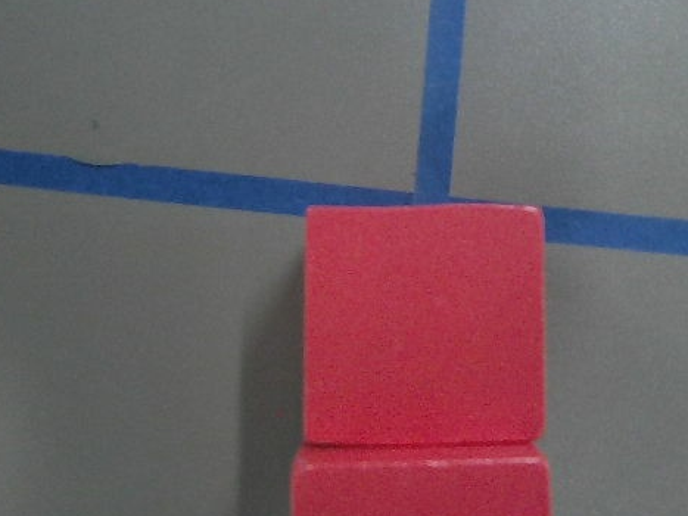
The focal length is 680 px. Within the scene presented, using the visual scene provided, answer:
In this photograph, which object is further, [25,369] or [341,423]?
[25,369]

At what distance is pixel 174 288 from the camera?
7.61 inches

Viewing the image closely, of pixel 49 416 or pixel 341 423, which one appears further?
pixel 49 416

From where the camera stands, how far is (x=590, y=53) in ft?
0.62

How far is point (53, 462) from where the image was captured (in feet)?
0.64

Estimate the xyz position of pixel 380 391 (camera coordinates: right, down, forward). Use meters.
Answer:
(0.008, 0.028, 0.142)

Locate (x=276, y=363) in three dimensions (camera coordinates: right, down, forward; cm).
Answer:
(-1.9, 3.0, 19.2)

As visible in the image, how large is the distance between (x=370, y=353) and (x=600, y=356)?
81 mm

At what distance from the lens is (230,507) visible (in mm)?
192

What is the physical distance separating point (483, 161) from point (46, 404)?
5.56 inches

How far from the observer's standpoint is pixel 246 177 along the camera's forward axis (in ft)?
0.63

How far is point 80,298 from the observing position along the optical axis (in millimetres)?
194

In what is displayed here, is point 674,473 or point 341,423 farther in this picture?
point 674,473

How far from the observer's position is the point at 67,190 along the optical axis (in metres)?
0.20

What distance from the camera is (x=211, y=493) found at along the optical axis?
0.19 m

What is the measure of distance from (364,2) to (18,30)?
0.327 ft

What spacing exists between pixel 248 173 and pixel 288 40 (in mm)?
39

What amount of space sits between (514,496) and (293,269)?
3.45 inches

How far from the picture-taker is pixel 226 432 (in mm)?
192

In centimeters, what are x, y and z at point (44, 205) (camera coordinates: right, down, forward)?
(-8.5, -1.5, 19.5)

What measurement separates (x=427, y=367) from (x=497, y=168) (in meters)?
0.07
